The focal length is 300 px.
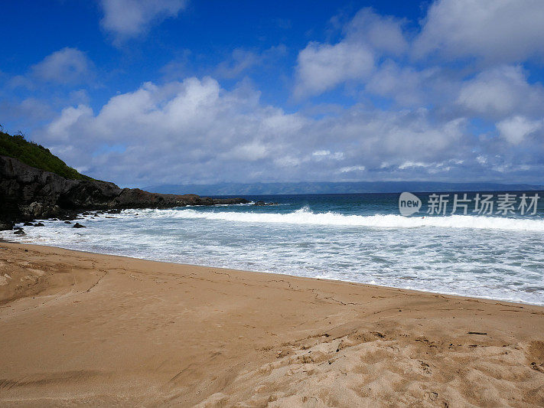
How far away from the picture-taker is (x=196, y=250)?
501 inches

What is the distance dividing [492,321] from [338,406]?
326 cm

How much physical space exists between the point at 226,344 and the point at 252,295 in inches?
93.1

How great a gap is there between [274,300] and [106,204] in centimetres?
4695

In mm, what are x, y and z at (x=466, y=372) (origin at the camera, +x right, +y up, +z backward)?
(1754, -1524, -2777)

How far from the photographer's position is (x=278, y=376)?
115 inches

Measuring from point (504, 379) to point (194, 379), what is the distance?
295 cm

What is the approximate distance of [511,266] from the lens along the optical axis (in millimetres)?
9350

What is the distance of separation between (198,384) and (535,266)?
35.3ft

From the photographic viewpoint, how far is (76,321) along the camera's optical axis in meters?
4.86

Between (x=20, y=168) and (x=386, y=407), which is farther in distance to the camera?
(x=20, y=168)

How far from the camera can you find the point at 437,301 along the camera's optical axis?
585 centimetres

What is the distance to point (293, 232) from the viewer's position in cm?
1890

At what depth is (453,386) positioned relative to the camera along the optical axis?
258cm

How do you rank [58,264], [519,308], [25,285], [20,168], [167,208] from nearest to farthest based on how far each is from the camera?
1. [519,308]
2. [25,285]
3. [58,264]
4. [20,168]
5. [167,208]

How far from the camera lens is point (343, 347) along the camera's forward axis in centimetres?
348

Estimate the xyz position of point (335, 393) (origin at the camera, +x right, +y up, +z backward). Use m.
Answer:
(0.52, -1.57, -2.51)

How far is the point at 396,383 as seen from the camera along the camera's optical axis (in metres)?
2.63

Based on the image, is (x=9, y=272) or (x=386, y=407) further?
(x=9, y=272)

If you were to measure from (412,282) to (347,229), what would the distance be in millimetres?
12429

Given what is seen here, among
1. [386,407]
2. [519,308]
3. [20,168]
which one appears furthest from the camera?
[20,168]

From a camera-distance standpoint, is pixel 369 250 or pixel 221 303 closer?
pixel 221 303

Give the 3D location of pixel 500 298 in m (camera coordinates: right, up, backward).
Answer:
(4.84, -2.00, -6.53)
